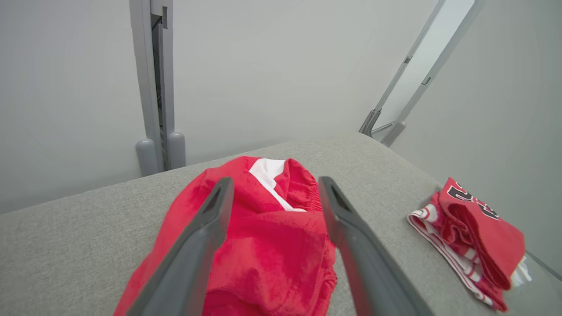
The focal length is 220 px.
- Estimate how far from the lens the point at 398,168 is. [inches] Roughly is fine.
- roughly 18 in
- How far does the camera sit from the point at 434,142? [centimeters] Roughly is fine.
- roughly 87 cm
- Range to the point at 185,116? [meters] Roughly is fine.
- roughly 0.53 m
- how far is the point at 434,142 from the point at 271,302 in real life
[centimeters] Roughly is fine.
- roughly 99 cm
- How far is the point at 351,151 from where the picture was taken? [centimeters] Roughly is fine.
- roughly 46 cm
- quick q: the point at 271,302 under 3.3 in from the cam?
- no
